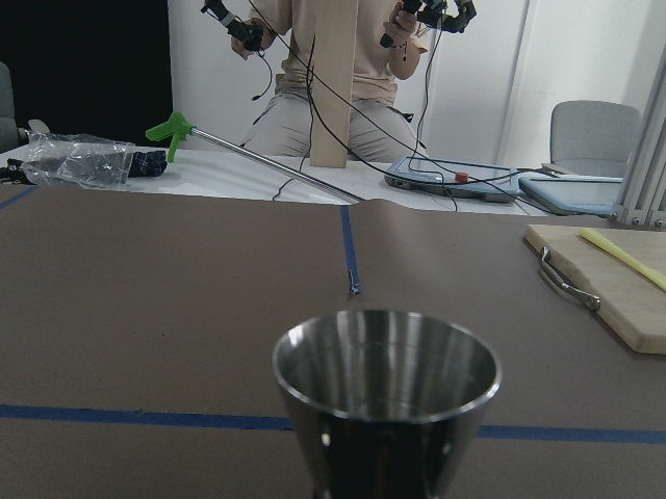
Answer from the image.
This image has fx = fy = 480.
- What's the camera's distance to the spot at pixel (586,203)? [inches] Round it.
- Depth: 40 in.
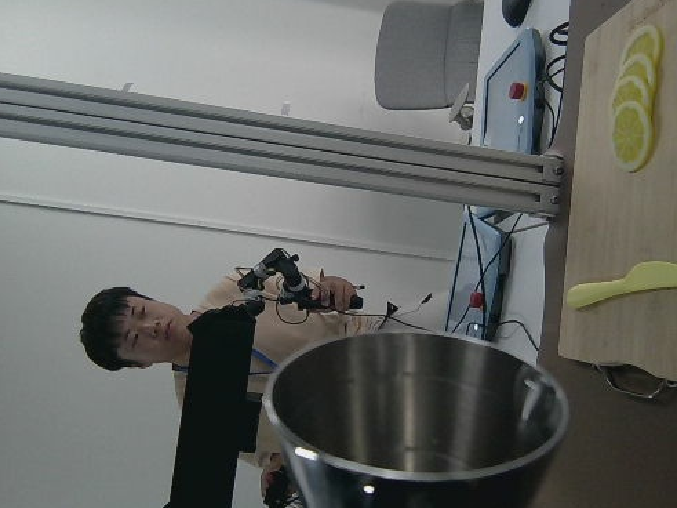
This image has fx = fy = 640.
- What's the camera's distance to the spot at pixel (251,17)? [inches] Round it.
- Depth: 108 in.
